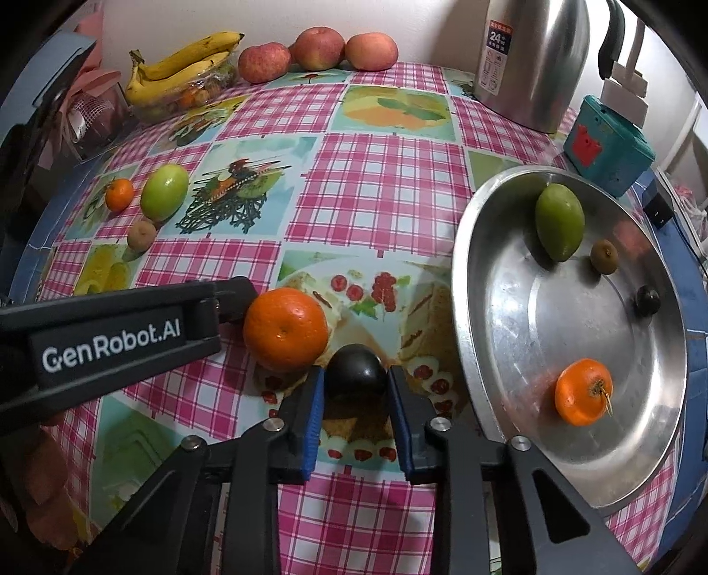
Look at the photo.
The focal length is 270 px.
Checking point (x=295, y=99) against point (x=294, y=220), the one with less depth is point (x=294, y=220).
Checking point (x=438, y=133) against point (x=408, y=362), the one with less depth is point (x=408, y=362).
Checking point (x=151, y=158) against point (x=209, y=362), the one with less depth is point (x=209, y=362).
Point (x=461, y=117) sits 8.4 inches from the camera.
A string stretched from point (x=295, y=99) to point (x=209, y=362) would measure 11.2 inches.
